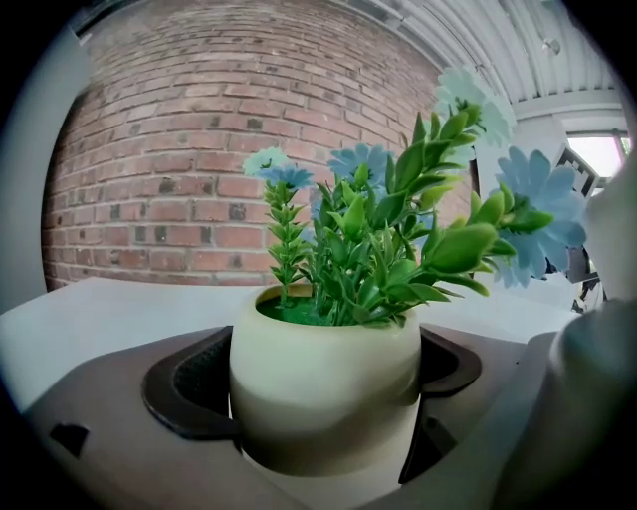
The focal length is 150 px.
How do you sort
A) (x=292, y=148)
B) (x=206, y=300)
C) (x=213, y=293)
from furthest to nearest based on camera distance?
(x=292, y=148)
(x=213, y=293)
(x=206, y=300)

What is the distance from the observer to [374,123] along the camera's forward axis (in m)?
0.411

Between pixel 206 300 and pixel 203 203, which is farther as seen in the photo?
pixel 203 203

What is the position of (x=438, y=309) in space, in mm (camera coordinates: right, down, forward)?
(251, 119, 266)

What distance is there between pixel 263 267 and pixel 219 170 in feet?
0.839

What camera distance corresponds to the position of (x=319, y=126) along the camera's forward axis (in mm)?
351

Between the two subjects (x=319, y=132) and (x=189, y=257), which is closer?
(x=189, y=257)

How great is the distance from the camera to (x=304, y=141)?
1.133 feet

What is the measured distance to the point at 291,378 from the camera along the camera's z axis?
4.8 centimetres

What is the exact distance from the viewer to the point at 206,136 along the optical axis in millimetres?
256

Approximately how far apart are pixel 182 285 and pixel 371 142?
2.205 feet

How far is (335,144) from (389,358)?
483 mm

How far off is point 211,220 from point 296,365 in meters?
0.367

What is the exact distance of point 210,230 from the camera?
11.79 inches

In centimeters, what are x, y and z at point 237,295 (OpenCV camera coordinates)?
(-17.3, 8.5, 28.1)

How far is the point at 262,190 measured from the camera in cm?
33.0

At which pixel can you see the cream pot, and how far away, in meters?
[322, 383], 0.047 meters

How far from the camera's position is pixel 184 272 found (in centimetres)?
28.6
